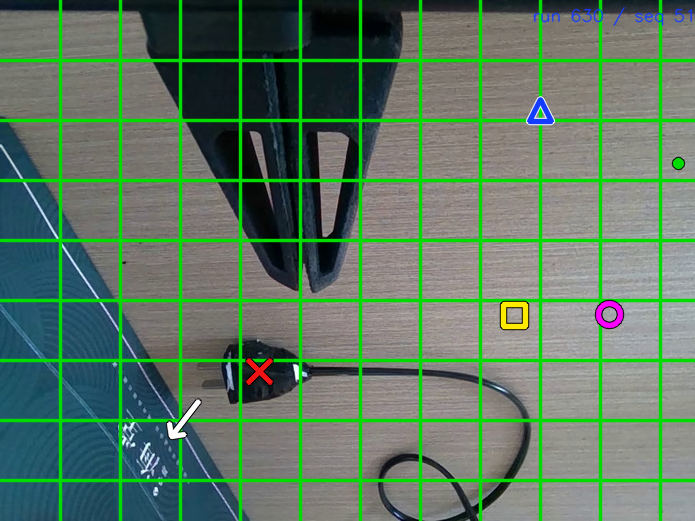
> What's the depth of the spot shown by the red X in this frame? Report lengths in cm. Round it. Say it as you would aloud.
Twenty-five centimetres.
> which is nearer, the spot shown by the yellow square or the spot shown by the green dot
The spot shown by the green dot.
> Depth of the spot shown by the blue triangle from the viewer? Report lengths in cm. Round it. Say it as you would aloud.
Twenty-one centimetres.
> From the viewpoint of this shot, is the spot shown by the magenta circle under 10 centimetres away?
No.
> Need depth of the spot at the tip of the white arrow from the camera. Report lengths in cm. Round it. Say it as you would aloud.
Twenty-eight centimetres.
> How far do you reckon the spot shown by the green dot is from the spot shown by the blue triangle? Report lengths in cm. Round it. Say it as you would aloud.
Seven centimetres.
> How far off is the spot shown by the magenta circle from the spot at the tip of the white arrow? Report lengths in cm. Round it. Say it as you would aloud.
Twenty-six centimetres.
